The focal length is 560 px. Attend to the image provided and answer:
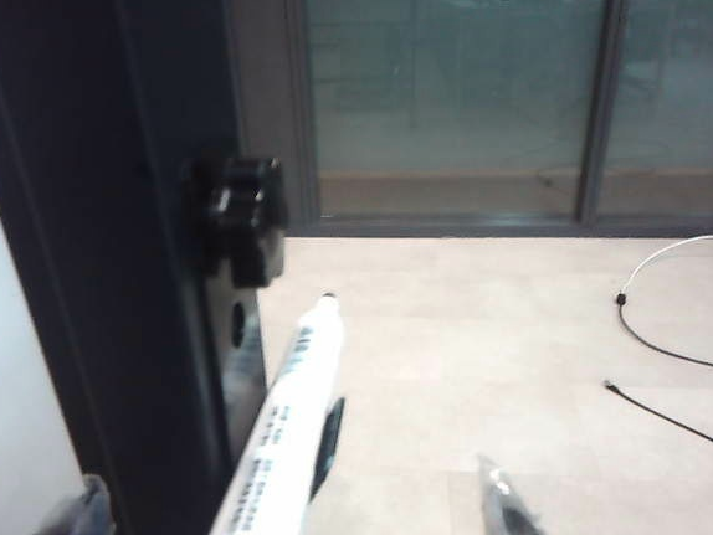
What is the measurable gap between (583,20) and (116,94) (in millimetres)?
2132

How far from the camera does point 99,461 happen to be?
0.109 meters

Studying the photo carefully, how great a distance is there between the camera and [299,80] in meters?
2.000

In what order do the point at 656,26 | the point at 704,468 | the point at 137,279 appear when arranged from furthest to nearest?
the point at 656,26 > the point at 704,468 > the point at 137,279

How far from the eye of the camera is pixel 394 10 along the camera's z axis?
76.01 inches

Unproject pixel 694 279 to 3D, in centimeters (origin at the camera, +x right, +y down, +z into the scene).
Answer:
(113.1, 4.2, 191.6)

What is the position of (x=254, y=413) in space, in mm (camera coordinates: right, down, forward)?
(-24, 34, 129)

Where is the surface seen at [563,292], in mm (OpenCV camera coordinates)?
(676, 82, 1861)

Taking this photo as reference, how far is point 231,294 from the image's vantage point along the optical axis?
10.9cm

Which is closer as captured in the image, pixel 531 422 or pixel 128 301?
pixel 128 301

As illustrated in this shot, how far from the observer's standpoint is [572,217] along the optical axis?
2.210 metres

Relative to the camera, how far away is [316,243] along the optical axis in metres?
2.275

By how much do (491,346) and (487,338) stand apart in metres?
0.049

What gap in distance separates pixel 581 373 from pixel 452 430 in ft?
1.376

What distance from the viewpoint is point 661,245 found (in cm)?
216.5

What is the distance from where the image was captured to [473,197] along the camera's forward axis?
7.258 feet

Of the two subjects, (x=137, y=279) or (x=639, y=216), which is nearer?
(x=137, y=279)

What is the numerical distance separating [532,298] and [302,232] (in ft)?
3.080

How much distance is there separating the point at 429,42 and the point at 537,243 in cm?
85.1

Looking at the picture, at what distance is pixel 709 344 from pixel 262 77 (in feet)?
5.367

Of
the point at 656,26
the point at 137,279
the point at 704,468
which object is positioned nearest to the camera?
the point at 137,279

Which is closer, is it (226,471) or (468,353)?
(226,471)

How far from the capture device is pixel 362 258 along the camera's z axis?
2.145 meters
